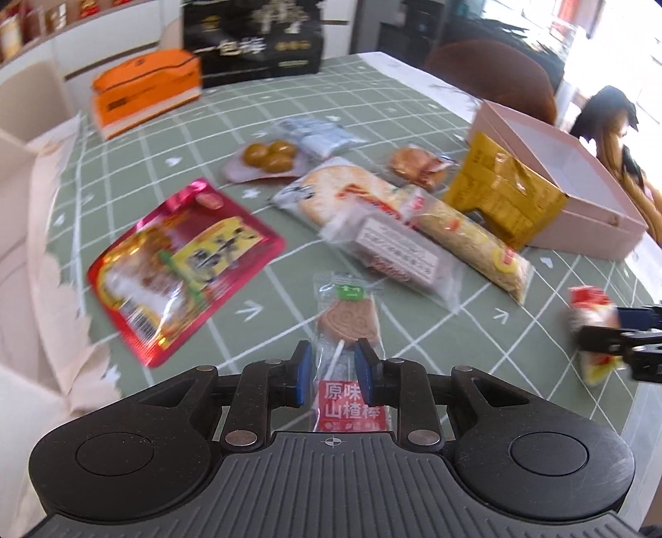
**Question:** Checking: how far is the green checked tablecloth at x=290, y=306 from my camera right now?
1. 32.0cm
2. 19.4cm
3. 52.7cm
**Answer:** 2

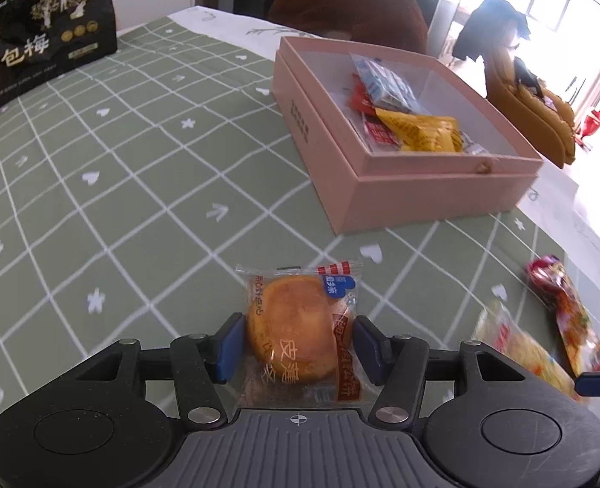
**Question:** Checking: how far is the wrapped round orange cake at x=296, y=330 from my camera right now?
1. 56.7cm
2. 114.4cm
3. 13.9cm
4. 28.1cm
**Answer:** 3

